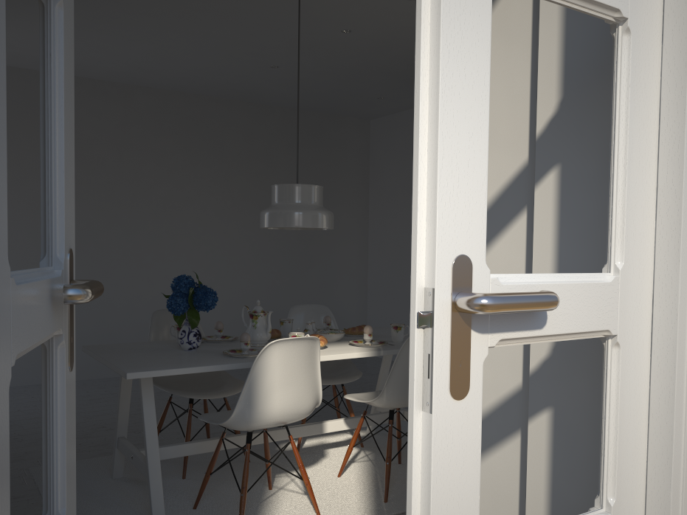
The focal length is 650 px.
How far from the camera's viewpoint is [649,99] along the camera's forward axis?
1.22 meters

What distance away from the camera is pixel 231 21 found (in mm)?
4165

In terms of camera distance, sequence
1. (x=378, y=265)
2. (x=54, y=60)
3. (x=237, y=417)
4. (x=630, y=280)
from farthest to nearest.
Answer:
(x=378, y=265)
(x=237, y=417)
(x=630, y=280)
(x=54, y=60)

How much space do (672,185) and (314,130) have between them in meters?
5.80

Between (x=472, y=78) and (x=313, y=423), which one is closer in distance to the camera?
(x=472, y=78)

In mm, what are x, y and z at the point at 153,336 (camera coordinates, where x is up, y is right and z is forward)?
(-424, -1022, 3516)

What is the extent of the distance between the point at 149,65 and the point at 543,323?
4790mm

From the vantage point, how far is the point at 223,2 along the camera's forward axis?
3.86 m

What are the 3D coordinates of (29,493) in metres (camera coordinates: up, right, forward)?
(-1.09, -1.45, 3.00)

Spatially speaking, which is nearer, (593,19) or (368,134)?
(593,19)

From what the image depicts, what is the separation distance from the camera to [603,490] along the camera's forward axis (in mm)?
1201

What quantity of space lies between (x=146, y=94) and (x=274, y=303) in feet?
7.54

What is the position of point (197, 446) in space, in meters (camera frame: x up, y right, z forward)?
(-0.89, -0.69, 3.05)

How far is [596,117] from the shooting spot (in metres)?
1.43

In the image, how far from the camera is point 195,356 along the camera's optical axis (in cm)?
289

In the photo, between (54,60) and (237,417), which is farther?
(237,417)

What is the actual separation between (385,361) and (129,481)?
1.55 meters

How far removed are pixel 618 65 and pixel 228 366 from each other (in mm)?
1973

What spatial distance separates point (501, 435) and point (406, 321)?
16.2 feet

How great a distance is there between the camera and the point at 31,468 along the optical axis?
3304 millimetres

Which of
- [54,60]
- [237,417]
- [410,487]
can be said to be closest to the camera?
[410,487]

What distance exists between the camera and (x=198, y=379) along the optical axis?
3.61 metres

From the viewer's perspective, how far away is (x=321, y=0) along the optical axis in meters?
3.80
